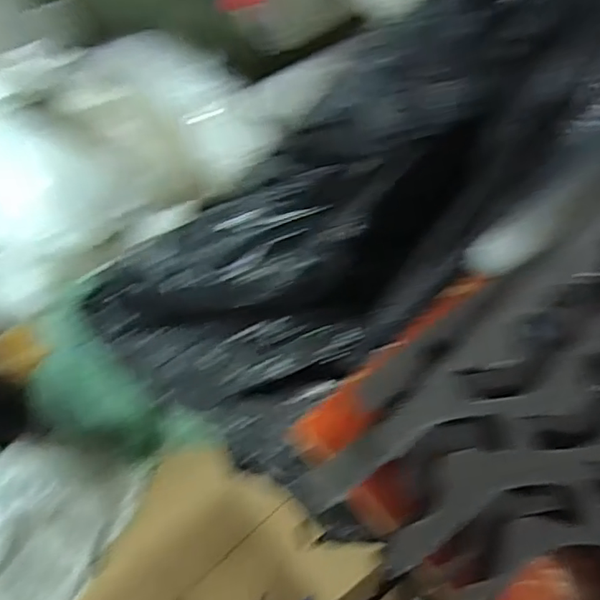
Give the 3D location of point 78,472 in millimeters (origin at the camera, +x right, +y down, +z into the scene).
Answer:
(-498, 401, 1373)

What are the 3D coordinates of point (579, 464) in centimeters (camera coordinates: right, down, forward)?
(20.5, 12.1, 37.6)

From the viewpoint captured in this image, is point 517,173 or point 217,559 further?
point 217,559

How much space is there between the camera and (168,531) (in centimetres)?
143.9

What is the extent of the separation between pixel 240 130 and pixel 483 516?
0.98 m

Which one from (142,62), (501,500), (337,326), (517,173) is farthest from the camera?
(142,62)

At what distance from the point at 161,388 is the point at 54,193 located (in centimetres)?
60.0

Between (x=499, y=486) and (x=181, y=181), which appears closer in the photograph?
(x=499, y=486)

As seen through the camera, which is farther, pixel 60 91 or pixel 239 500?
pixel 239 500

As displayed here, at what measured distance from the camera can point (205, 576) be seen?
1.41 m

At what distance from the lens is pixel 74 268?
48.34 inches

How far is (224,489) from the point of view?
1455 millimetres

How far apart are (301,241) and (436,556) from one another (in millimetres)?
441

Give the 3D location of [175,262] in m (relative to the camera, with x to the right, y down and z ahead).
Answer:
(-0.161, -0.050, 0.781)

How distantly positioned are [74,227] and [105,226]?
0.07 metres

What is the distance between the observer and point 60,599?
1342mm

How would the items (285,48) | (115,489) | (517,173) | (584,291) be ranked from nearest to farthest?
(584,291), (517,173), (285,48), (115,489)

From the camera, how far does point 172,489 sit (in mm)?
1449

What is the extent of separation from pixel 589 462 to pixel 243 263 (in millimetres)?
510

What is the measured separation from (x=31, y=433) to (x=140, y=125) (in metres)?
0.71

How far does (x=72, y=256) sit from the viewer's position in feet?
4.00

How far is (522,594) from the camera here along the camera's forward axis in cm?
38.0

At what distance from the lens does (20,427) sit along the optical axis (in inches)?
51.61
